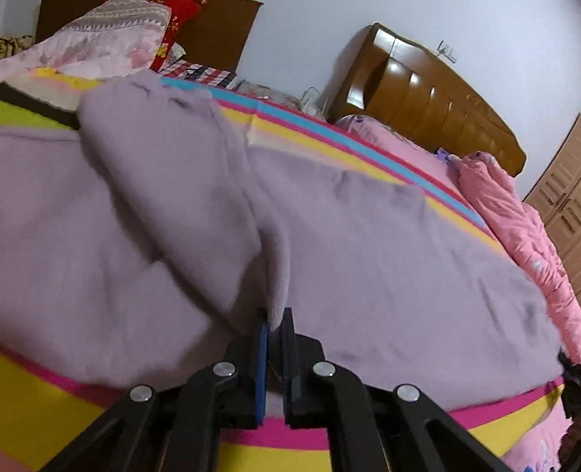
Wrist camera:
(1) Is the point at 101,230 more than 20 centimetres from where the picture was taken? Yes or no?
Solution: no
(2) how far away is the point at 150,293 from the camera in this shot
Answer in a sentence.
Solution: The distance from the camera to the point at 150,293 comes out to 12.0 centimetres.
(3) Work out how far the point at 153,301 is from the camera's viewpoint. Answer in a sentence.
Solution: The distance between the lens and the point at 153,301 is 11.8 centimetres.
(4) Which one is more distant from the lens: the point at 483,198 or the point at 313,64? Answer in a sentence.
Solution: Comparing the point at 483,198 with the point at 313,64, the object at greater depth is the point at 313,64.
(5) From where this photo was taken, how far away is the point at 207,284? Answer in a sentence.
Solution: The distance from the camera to the point at 207,284 is 13.1 centimetres.
(6) How far does the point at 101,230 sit from the point at 150,293? Answer in a sentence.
Solution: Measured in 3D, the distance from the point at 150,293 to the point at 101,230 is 5.2 centimetres.
(7) I want to know how far the point at 471,134 is from the camera. Answer in a sentence.
Solution: Relative to the camera, the point at 471,134 sits at a depth of 149.8 centimetres.
